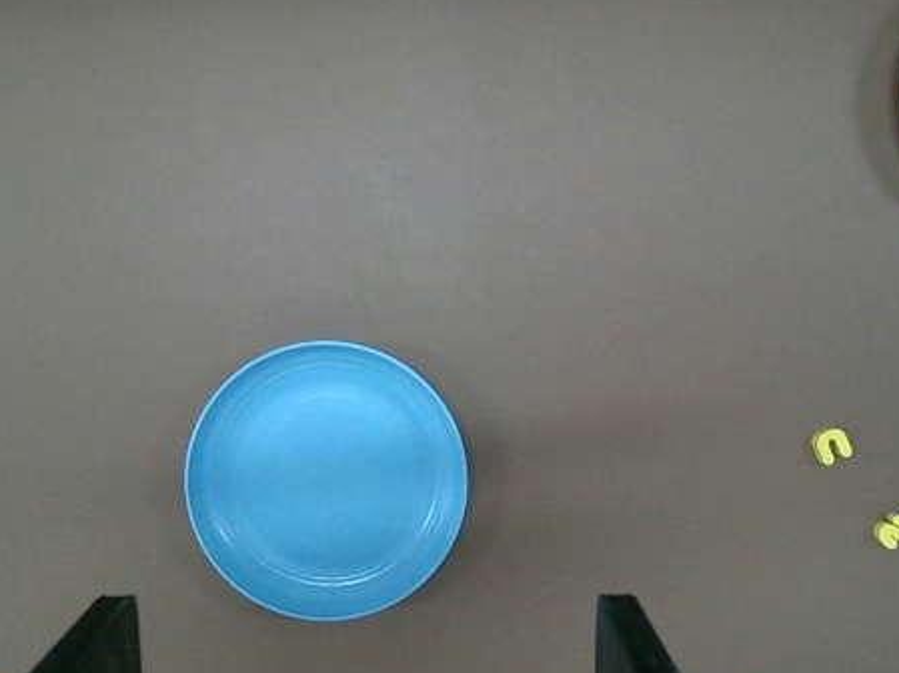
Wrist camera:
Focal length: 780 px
For my lab report, what is the width of the blue plate, in metres?
About 0.199 metres.
the depth at the blue plate, in metres?
About 0.562 metres.
